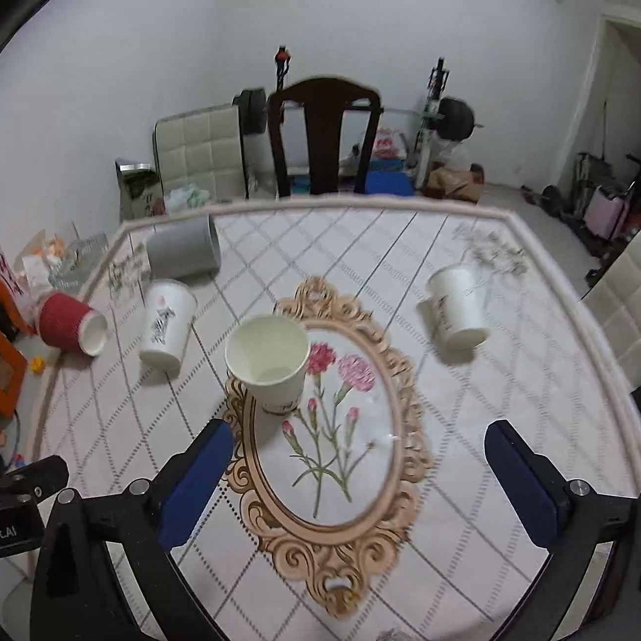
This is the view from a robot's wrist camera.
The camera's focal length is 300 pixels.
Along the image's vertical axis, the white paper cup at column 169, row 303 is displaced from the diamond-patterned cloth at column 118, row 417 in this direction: up.
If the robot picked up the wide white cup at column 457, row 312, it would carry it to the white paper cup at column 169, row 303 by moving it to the left in the frame.
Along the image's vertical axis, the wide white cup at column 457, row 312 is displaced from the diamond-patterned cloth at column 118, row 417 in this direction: up.
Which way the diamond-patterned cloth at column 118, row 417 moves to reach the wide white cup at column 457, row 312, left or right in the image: right.
